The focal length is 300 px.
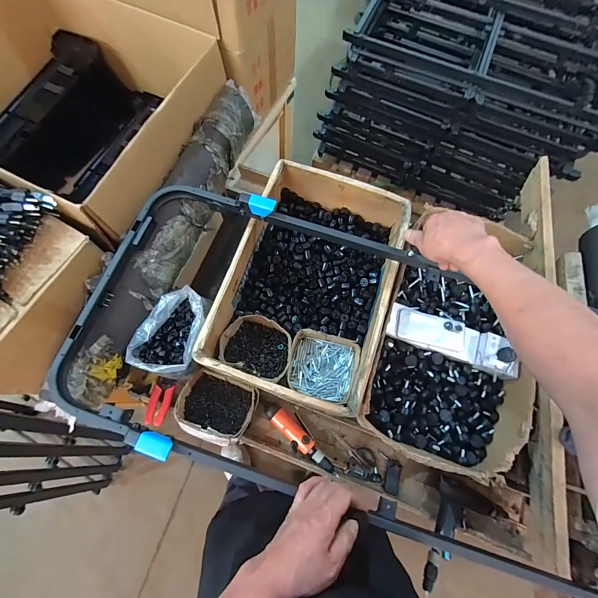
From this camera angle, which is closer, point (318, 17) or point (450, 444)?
point (450, 444)

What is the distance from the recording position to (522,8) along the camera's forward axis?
1.650 meters

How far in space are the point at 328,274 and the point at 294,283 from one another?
0.334ft

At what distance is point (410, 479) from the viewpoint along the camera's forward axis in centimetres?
73.4

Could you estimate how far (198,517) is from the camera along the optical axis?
126.7cm

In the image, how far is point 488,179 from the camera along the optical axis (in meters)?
1.687

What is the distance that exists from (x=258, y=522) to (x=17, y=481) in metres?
0.624

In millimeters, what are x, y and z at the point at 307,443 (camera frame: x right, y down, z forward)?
(20, 342, 714)

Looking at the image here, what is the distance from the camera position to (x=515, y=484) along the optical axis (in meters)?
0.662

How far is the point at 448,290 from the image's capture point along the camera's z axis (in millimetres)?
795

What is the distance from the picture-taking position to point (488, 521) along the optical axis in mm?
711

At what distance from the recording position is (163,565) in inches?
46.33

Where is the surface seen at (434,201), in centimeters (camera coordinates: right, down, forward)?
(74.9, -53.8, 167.0)

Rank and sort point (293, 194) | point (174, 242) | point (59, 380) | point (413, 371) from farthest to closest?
point (293, 194) → point (413, 371) → point (174, 242) → point (59, 380)

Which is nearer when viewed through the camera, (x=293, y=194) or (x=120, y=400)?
(x=120, y=400)

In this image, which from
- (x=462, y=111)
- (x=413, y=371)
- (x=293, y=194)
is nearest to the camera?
(x=413, y=371)

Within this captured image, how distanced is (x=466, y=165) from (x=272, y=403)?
1.741m

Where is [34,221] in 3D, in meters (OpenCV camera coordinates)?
(-0.504, -0.148, 0.575)

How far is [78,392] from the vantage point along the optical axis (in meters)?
0.570

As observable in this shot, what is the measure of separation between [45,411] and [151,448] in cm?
27.3

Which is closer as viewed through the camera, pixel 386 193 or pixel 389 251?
pixel 389 251

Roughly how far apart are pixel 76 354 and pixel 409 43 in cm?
193.9

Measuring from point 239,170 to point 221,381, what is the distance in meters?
0.667
